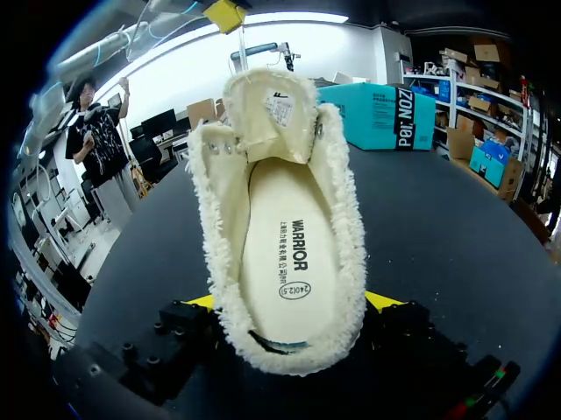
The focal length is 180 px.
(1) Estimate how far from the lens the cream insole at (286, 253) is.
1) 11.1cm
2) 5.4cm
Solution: 1)
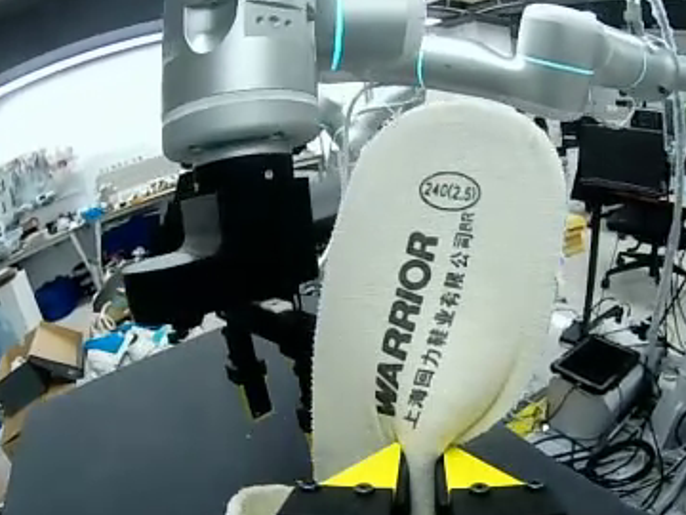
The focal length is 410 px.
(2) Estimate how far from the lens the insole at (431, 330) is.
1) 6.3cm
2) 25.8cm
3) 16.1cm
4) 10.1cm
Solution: 4)
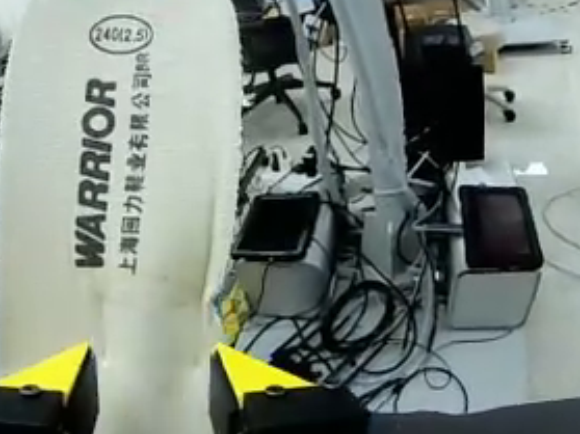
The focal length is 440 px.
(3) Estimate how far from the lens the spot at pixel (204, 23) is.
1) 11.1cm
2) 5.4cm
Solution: 1)
